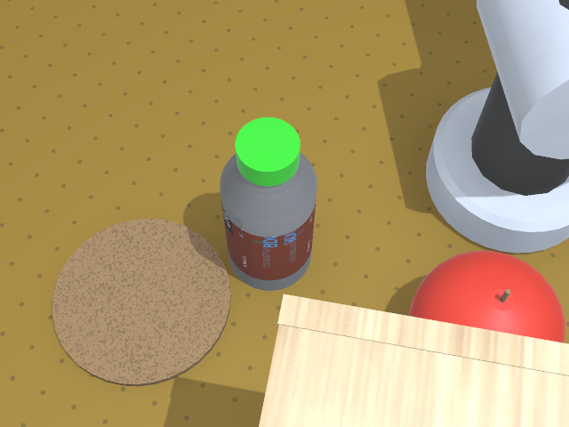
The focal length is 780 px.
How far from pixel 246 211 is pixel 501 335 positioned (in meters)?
0.159

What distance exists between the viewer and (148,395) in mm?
421

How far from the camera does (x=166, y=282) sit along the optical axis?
0.448 m

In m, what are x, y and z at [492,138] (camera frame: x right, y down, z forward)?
(0.112, -0.040, 0.422)

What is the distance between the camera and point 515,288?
0.375 m

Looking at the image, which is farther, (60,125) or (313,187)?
(60,125)

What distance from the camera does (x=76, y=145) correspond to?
497 millimetres

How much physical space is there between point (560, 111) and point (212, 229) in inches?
8.41

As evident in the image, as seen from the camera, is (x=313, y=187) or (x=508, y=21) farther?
(x=313, y=187)

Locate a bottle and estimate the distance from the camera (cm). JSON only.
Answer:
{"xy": [268, 205], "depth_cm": 37.3}

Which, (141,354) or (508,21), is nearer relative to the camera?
(508,21)

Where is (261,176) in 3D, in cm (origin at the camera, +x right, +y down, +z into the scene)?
(-1.0, -1.7, 35.7)

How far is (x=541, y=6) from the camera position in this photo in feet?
1.128

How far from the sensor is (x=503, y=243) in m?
0.450

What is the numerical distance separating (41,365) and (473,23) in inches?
14.25

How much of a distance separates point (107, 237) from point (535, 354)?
0.284m

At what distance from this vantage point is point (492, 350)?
24.9cm

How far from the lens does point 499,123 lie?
0.409 m
